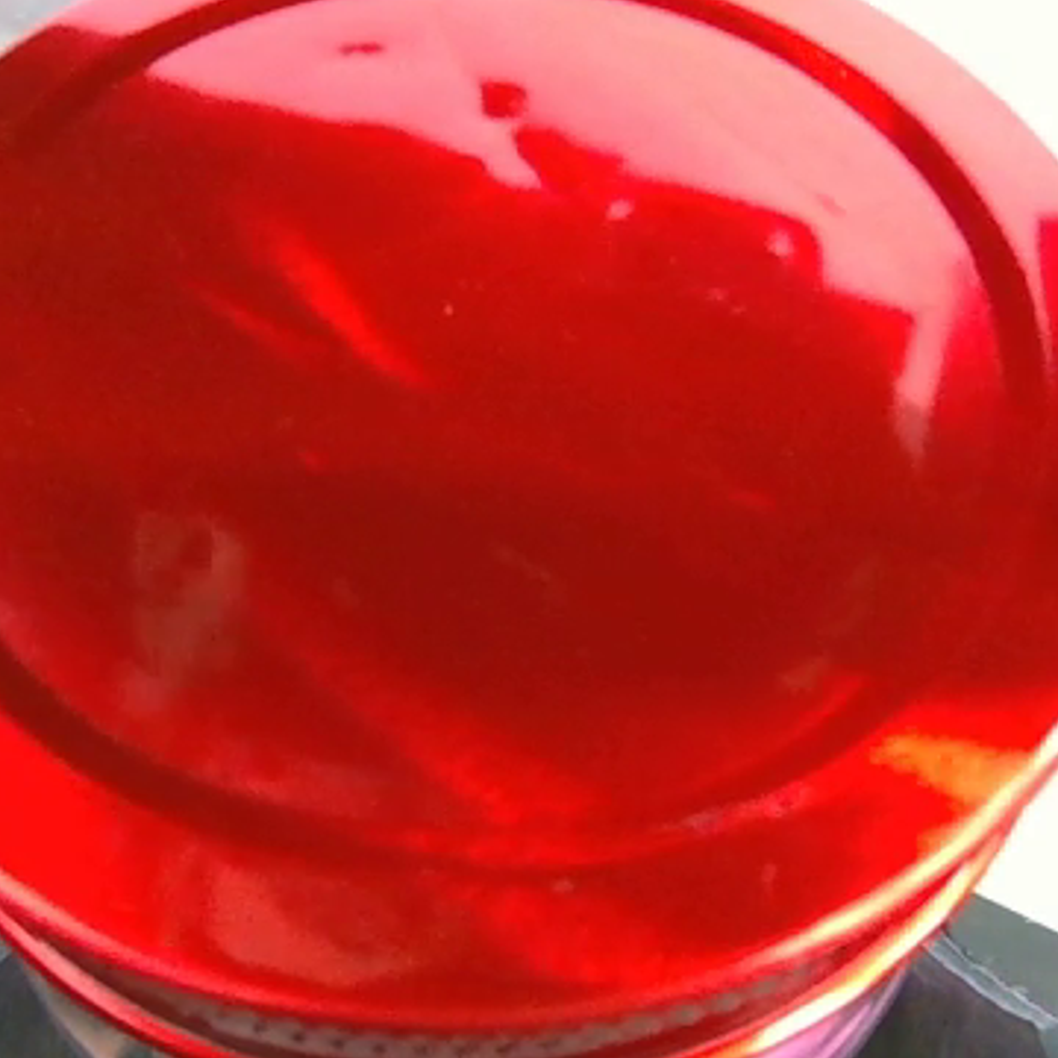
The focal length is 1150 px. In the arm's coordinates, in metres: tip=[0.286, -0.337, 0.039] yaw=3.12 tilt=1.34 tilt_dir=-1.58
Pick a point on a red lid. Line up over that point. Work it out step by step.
Red lid: pixel (477, 489)
Where the gripper would land: (468, 813)
Offset right in the picture: about 0.006 m
Offset up in the picture: about -0.019 m, after correcting for the viewing angle (in raw pixels, the point is above the landing spot)
Picture right, in the arm's axes = (cos(yaw), sin(yaw)) = (cos(3.12), sin(3.12)) = (-1.000, 0.022)
Picture up, in the arm's axes = (-sin(yaw), cos(yaw)) = (-0.022, -1.000)
Move = offset right * picture right + offset up * picture up = 0.006 * (-1.000, 0.022) + (-0.019) * (-0.022, -1.000) = (-0.006, 0.019) m
Goal = tip + move = (0.286, -0.337) + (-0.006, 0.019) = (0.280, -0.318) m
Distance to move = sqrt((-0.006)^2 + 0.019^2) = 0.01992 m
Lined up before the move (within 0.02 m)? 0.01992 < 0.02, so yes
